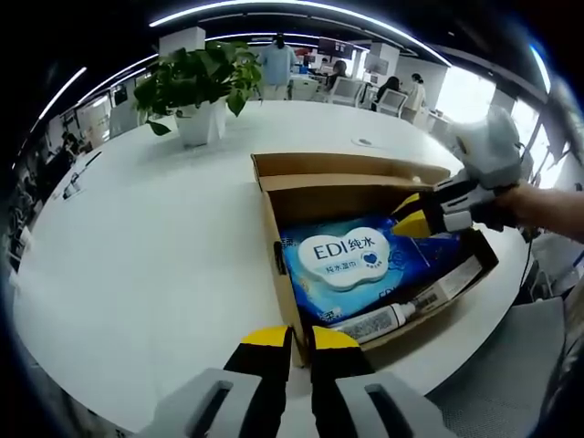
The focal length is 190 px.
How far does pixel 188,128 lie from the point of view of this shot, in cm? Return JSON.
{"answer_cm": 37.5}

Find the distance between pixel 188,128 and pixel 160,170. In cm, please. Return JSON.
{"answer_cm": 13.2}

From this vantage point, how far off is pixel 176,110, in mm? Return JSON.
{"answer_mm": 305}

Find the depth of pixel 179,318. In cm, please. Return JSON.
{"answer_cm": 17.3}

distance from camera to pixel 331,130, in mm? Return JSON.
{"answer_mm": 558}

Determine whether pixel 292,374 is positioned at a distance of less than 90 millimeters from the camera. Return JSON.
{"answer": false}

